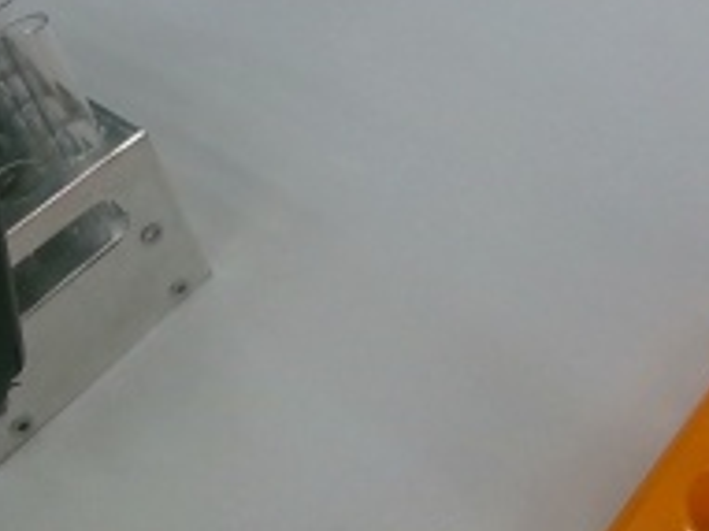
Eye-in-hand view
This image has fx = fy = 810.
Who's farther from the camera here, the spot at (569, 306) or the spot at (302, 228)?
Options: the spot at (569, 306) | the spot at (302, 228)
the spot at (302, 228)
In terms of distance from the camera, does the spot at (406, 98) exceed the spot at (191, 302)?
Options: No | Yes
Yes
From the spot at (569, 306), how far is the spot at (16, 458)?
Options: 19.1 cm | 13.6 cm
19.1 cm
